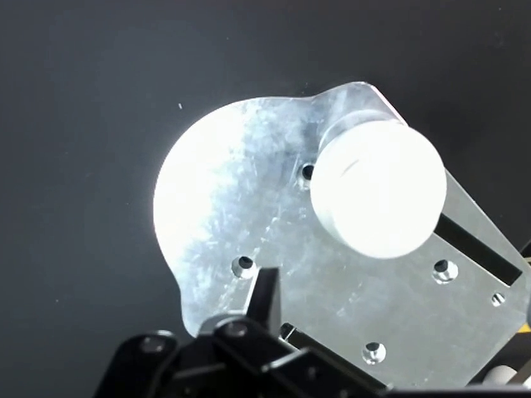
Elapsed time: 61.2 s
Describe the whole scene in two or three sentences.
A shiny, irregularly shaped metal plate with several holes and slots is seen over a dark surface. A round white object sits on the upper right part of the plate. Black gripper parts reach in from the bottom of the view.
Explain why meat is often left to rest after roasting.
Resting helps the meat hold on to more of its juices when it is cut.
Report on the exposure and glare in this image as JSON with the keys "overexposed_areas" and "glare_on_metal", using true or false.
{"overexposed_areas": true, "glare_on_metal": true}
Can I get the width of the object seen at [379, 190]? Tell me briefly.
Approximately 0.054 m.
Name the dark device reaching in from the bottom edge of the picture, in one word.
Gripper
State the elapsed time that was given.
61.2 s
